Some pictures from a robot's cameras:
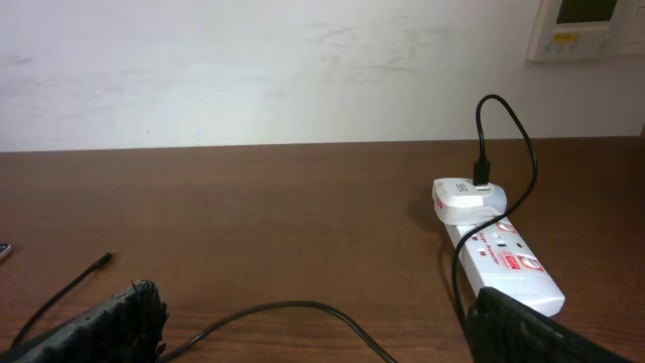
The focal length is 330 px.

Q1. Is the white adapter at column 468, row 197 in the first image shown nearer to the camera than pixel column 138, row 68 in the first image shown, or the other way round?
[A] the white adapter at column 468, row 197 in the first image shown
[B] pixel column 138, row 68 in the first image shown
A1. [A]

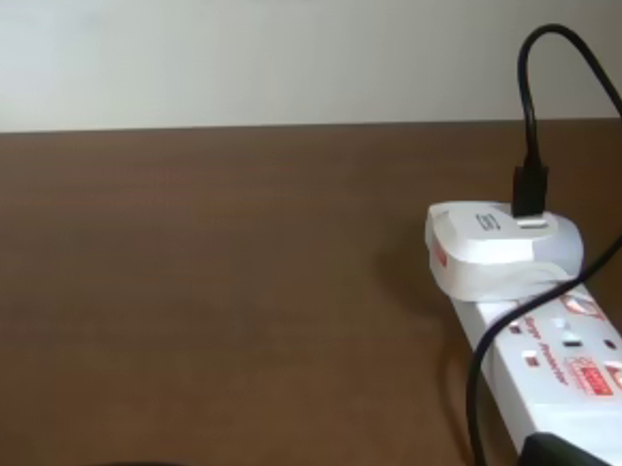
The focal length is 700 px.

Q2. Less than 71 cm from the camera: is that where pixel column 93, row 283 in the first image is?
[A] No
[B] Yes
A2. [B]

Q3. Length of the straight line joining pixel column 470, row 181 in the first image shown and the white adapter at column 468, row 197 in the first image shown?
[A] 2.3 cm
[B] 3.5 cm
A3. [B]

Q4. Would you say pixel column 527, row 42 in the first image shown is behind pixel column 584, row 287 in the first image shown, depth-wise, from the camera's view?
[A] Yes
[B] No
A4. [A]

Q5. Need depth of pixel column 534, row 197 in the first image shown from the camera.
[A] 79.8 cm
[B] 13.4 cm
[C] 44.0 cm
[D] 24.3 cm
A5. [C]

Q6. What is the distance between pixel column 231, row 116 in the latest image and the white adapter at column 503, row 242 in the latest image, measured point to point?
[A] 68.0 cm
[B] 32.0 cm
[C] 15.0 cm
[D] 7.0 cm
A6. [B]

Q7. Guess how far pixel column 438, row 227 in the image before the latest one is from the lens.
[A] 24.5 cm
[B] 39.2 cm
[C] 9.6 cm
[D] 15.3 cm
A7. [B]

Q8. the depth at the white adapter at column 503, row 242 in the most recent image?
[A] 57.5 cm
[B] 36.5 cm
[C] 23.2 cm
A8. [B]

